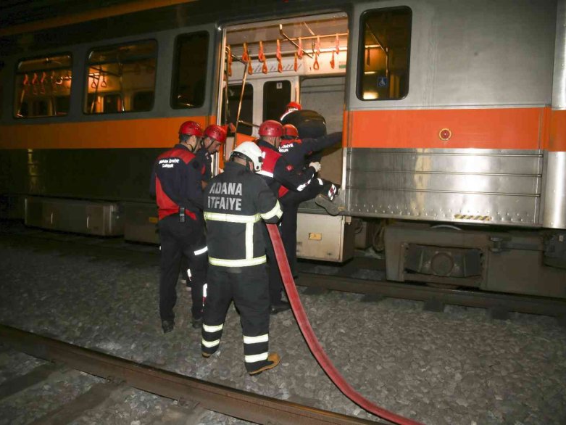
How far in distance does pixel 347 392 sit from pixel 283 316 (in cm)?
162

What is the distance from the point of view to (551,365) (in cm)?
357

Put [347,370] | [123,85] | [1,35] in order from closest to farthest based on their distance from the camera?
[347,370]
[123,85]
[1,35]

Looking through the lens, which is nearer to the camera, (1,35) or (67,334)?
(67,334)

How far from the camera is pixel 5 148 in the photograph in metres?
8.05

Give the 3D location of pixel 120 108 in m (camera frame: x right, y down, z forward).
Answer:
(-2.28, -1.46, 6.61)

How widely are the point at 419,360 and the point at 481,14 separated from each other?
3167mm

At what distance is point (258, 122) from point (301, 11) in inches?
130

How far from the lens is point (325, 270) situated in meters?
6.41

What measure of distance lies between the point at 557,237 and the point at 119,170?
5.41 metres

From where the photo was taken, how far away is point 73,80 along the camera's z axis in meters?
6.99

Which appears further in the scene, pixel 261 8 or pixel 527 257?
pixel 261 8

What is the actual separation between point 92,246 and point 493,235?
19.2 ft

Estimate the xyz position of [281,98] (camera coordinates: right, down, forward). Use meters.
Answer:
(-0.03, -1.97, 8.16)

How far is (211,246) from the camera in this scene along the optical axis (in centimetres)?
353

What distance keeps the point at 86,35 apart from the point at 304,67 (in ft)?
11.1

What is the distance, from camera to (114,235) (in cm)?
695

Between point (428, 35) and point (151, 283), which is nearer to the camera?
point (428, 35)

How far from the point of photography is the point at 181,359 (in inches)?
151

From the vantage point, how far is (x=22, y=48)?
7.57 m

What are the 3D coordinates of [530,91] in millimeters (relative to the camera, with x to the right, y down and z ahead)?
(2214, -1087, 4221)

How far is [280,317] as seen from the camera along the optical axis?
4621 mm

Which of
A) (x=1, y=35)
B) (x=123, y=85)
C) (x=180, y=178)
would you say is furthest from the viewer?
(x=1, y=35)
